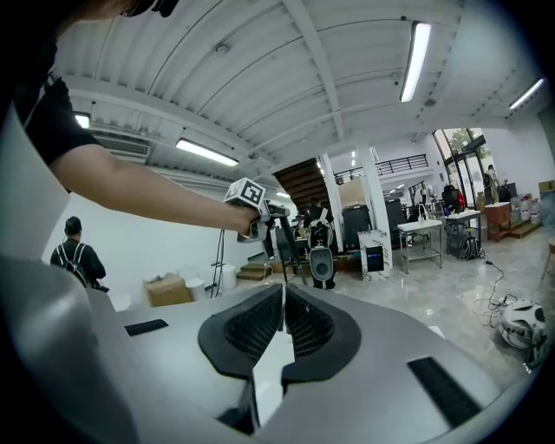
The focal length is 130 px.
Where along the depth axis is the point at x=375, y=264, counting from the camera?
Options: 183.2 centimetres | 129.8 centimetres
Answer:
183.2 centimetres
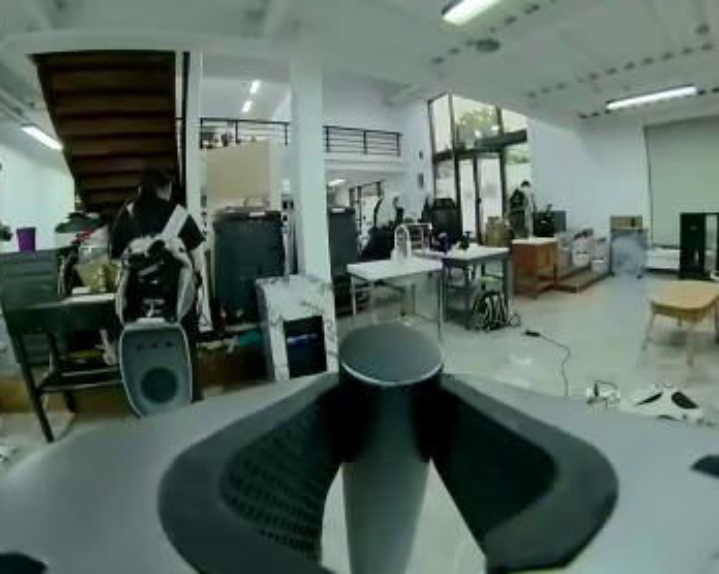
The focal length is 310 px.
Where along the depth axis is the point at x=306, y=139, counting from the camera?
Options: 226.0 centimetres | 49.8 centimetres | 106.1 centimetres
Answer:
226.0 centimetres
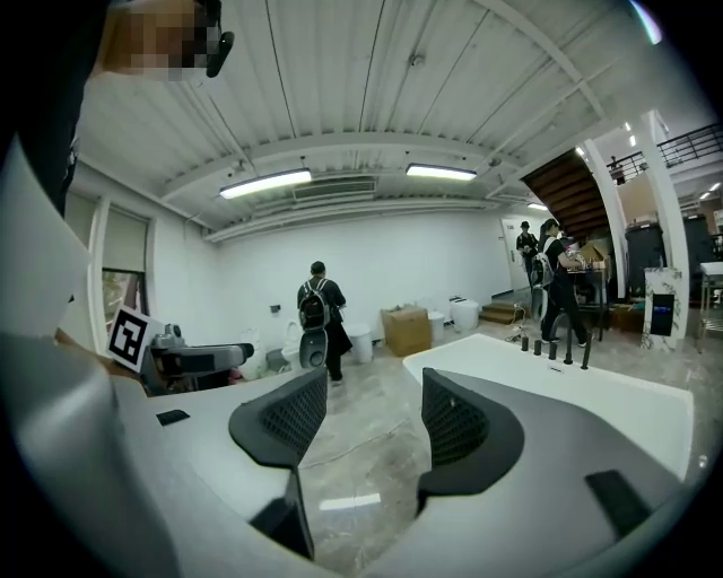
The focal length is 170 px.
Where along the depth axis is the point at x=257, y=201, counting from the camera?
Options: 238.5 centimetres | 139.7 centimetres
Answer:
238.5 centimetres
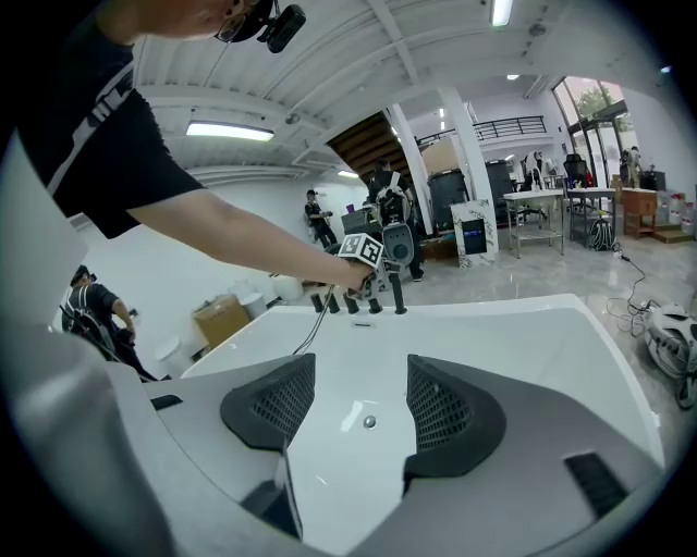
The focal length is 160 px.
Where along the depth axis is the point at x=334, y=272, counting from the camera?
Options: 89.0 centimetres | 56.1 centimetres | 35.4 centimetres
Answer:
35.4 centimetres
